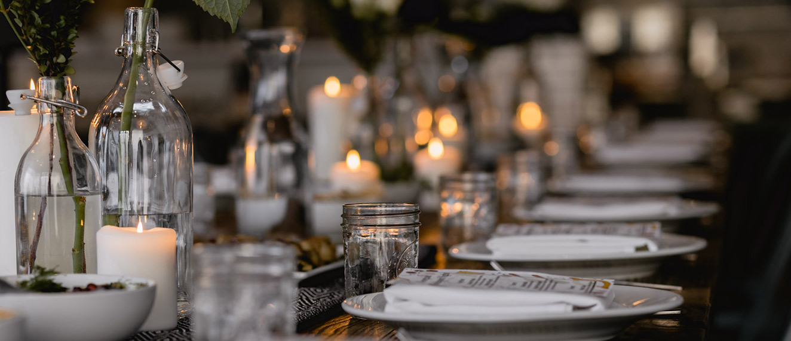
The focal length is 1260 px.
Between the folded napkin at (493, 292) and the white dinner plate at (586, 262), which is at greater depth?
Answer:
The white dinner plate, it's more distant.
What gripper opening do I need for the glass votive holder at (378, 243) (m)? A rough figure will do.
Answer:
That'd be about 0.08 m.
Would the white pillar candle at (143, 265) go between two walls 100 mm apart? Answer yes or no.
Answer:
yes
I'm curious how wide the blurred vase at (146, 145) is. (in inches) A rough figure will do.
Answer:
I'd estimate 4 in.
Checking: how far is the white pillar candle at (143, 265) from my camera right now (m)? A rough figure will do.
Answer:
I'd say 1.09 m.
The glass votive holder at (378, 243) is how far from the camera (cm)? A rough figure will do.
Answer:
121 cm, roughly.
